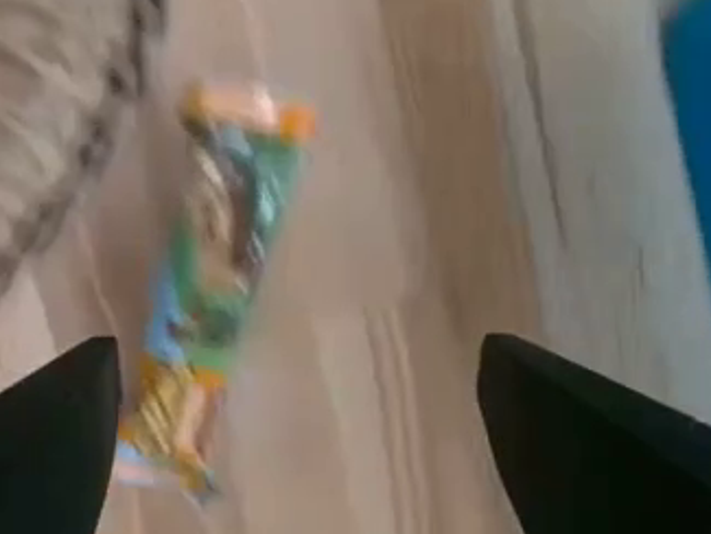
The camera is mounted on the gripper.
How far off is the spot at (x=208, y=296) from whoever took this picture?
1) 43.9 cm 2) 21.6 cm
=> 2
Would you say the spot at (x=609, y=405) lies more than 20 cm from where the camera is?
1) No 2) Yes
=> 1
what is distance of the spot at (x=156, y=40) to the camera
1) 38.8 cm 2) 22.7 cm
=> 2
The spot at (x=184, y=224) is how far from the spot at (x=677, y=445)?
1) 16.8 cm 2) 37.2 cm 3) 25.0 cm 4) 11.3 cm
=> 1
